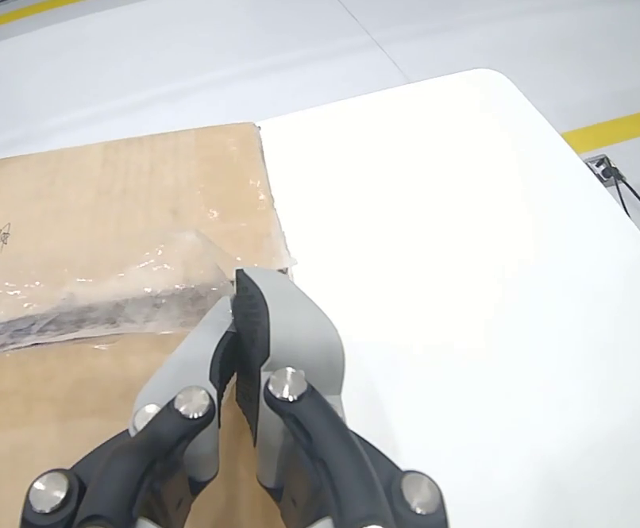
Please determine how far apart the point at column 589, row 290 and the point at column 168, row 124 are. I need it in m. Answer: approximately 1.28 metres
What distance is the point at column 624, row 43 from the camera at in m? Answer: approximately 1.80 metres
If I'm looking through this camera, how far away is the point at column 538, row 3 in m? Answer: approximately 1.90 metres
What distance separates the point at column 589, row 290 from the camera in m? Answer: approximately 0.38 metres
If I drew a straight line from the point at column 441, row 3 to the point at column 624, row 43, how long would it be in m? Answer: approximately 0.79 metres
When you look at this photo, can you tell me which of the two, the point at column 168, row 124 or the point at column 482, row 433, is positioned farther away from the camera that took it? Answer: the point at column 168, row 124
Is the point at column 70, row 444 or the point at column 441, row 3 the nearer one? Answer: the point at column 70, row 444
